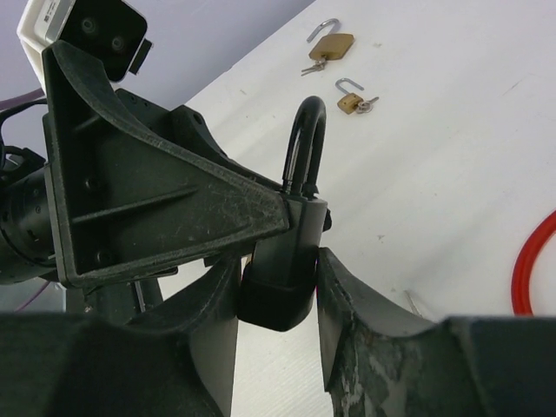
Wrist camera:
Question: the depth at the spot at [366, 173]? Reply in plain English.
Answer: The distance between the lens and the spot at [366, 173] is 42.0 cm.

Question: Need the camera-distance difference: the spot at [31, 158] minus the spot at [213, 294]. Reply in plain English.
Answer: The difference in camera distance, the spot at [31, 158] minus the spot at [213, 294], is 14.2 cm.

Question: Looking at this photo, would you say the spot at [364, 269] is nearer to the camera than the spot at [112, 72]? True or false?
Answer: False.

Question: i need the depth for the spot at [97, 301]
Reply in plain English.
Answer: In this image, the depth of the spot at [97, 301] is roughly 50.4 cm.

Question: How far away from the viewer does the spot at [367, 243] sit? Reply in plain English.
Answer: Looking through the camera, the spot at [367, 243] is about 36.7 cm away.

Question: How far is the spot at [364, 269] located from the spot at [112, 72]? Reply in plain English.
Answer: Measured point to point, the spot at [364, 269] and the spot at [112, 72] are 27.9 cm apart.

